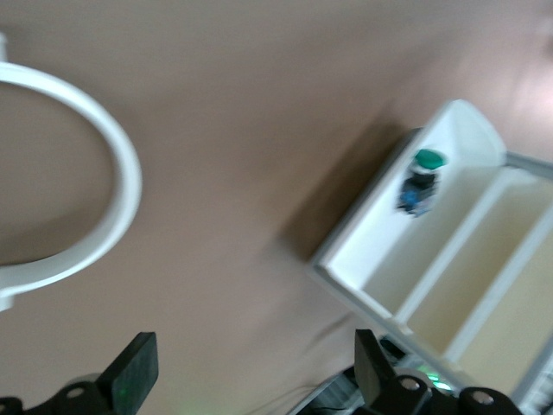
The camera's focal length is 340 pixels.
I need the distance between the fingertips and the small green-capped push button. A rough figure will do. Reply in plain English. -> From the end effector fingertips to the small green-capped push button it is 41 centimetres.
